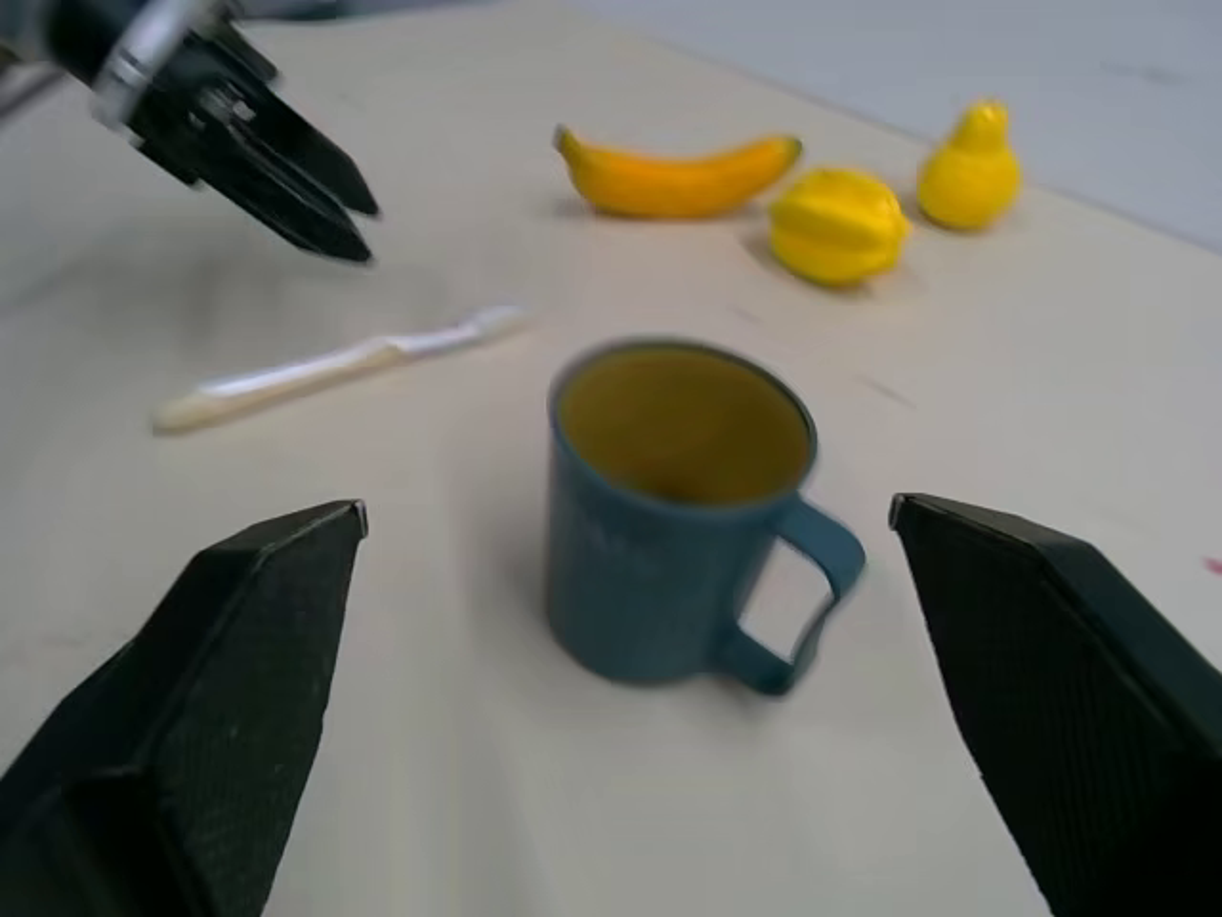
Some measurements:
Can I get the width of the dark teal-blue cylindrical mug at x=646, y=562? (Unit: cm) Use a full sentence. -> The true width of the dark teal-blue cylindrical mug at x=646, y=562 is 7.7 centimeters.
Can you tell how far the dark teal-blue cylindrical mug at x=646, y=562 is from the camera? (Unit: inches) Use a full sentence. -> Looking through the camera, the dark teal-blue cylindrical mug at x=646, y=562 is about 7.8 inches away.
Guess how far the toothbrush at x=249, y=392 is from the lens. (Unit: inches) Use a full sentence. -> Seen from the camera, the toothbrush at x=249, y=392 lies at a depth of 12.3 inches.
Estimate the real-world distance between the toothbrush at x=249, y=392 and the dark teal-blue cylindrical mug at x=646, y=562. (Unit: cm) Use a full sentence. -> The direct distance between the toothbrush at x=249, y=392 and the dark teal-blue cylindrical mug at x=646, y=562 works out to 20.2 centimeters.
